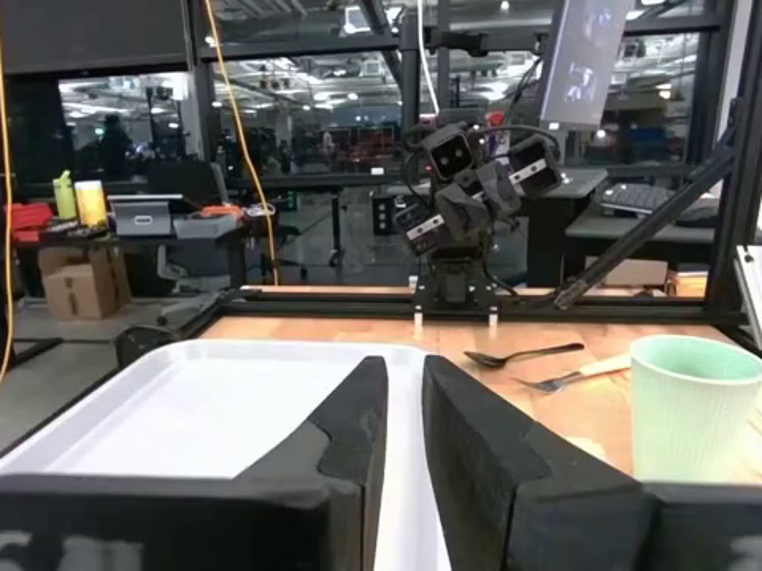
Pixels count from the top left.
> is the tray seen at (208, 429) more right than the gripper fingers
no
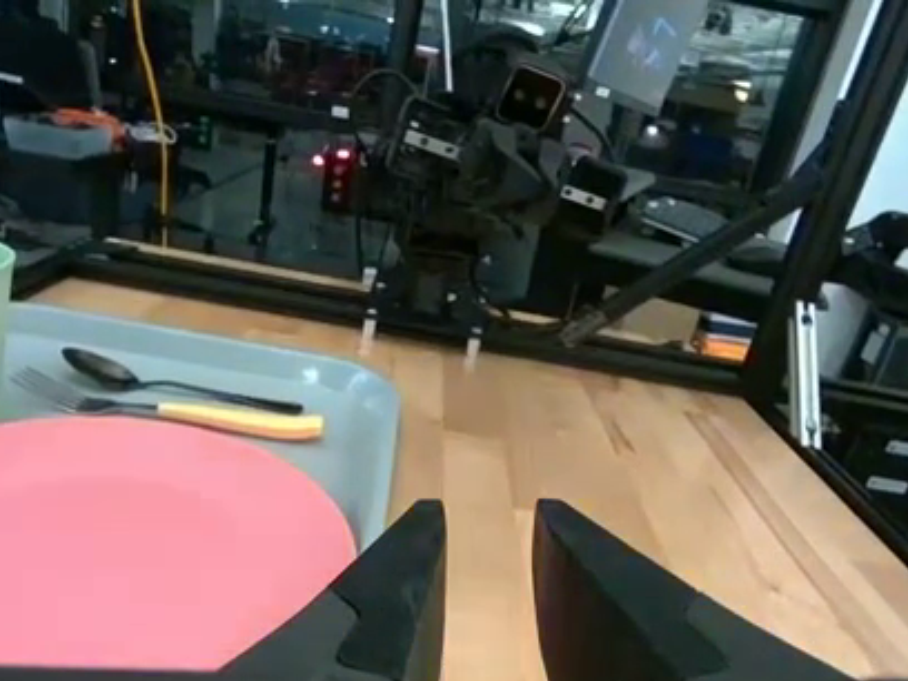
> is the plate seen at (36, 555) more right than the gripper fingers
no
